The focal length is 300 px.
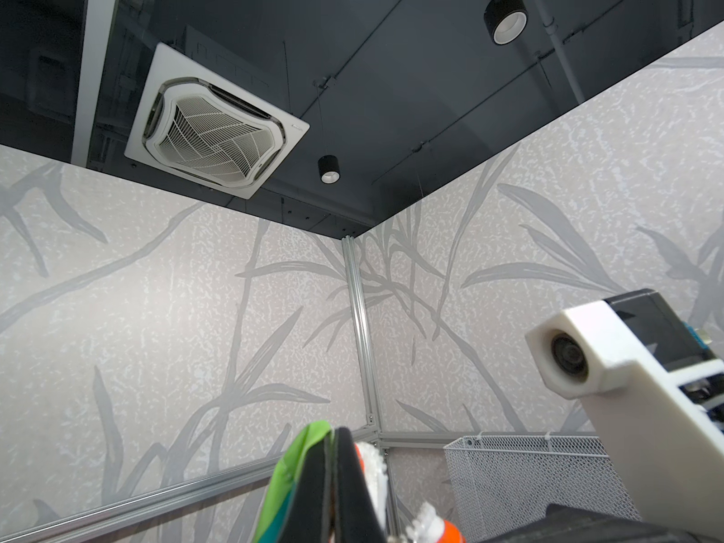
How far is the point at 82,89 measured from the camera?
143.7cm

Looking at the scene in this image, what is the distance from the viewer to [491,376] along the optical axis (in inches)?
27.87

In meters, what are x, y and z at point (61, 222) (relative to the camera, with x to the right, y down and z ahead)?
(-0.528, -0.080, 0.486)

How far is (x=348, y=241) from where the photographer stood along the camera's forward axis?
1029mm

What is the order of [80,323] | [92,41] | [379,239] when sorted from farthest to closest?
1. [92,41]
2. [379,239]
3. [80,323]

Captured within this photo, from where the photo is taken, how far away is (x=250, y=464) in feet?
1.91

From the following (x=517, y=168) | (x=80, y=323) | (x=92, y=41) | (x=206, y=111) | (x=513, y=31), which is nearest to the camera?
(x=80, y=323)

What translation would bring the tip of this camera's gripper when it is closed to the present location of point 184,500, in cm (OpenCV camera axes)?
(-28.7, 30.6, 38.7)

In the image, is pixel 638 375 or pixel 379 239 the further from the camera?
pixel 379 239

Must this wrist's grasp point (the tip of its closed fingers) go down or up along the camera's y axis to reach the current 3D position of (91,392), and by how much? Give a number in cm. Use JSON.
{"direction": "down", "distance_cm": 13.4}

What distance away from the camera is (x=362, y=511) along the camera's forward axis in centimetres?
6.4

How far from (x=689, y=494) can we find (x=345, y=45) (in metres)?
3.04

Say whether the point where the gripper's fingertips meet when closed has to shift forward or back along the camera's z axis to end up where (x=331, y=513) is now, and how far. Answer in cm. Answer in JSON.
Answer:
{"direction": "back", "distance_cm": 2.0}

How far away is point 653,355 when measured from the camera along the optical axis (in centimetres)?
12.7

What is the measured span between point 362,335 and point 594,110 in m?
0.72

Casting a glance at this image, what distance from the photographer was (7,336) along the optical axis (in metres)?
0.40

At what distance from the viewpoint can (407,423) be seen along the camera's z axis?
0.83 meters

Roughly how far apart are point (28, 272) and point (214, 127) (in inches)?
70.02

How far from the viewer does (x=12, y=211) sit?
17.45 inches

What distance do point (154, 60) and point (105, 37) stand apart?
0.25 metres

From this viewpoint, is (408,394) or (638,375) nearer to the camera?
(638,375)

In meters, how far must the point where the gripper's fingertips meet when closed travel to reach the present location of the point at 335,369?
0.79

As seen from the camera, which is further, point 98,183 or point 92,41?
point 92,41

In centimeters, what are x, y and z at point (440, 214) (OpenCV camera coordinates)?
(20.4, -14.2, 84.0)

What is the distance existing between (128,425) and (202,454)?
14.1 cm

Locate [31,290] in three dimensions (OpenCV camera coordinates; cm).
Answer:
(-52.7, 2.9, 43.6)

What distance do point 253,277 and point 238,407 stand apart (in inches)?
11.14
